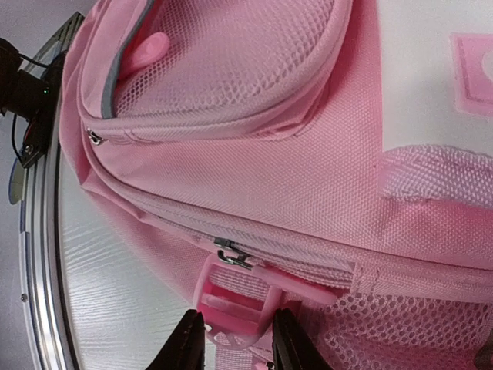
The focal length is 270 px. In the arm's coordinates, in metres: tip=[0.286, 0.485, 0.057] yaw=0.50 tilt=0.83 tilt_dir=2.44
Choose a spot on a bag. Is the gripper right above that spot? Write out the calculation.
Bag: at (221, 122)
Going straight down, the gripper lands at: (246, 318)
Error right in the picture ≈ 0.007 m, after correcting for the viewing angle (in raw pixels, the point is left of the landing spot)
Error up in the picture ≈ 0.061 m
Picture right, in the arm's axes = (cos(yaw), sin(yaw)) = (cos(0.50), sin(0.50)) = (0.878, 0.479)
Picture up, in the arm's axes = (-sin(yaw), cos(yaw)) = (-0.479, 0.878)
Move = error right * picture right + error up * picture up = 0.007 * (0.878, 0.479) + 0.061 * (-0.479, 0.878) = (-0.023, 0.057) m
New position = tip + move = (0.286, 0.485) + (-0.023, 0.057) = (0.263, 0.542) m
Length of the move = sqrt((-0.023)^2 + 0.057^2) = 0.061 m
Lined up (within 0.02 m)? 0.061 >= 0.02, so no
